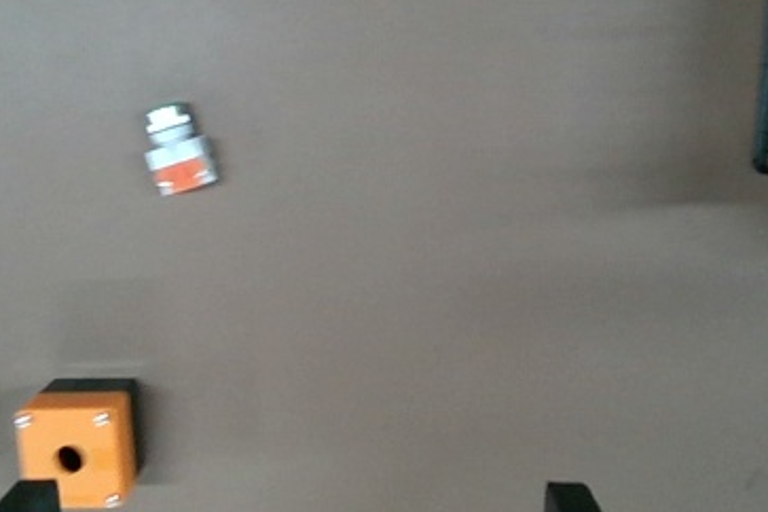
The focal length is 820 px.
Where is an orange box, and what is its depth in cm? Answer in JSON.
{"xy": [77, 430], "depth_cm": 58.9}
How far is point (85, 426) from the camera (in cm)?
58.8
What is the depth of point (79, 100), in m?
0.609
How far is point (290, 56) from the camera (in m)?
0.600
